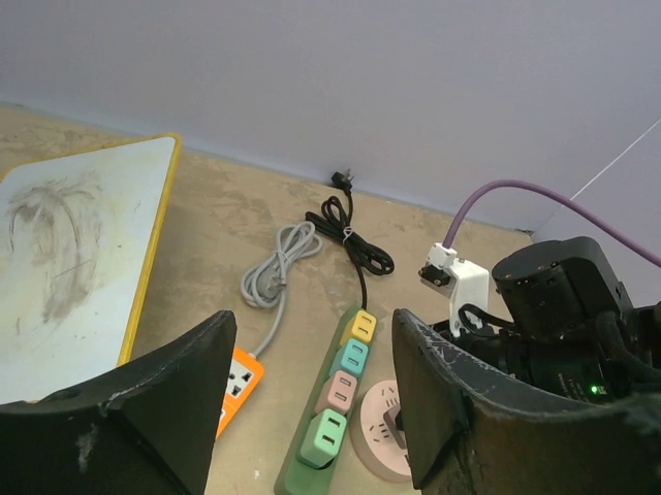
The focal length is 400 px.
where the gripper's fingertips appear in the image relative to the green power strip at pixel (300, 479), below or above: above
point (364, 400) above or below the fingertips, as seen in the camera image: below
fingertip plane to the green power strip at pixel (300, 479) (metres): 0.014
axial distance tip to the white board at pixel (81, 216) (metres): 0.204
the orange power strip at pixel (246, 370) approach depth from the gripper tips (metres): 0.112
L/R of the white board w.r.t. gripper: left
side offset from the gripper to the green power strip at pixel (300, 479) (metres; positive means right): -0.026
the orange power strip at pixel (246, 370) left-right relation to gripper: left
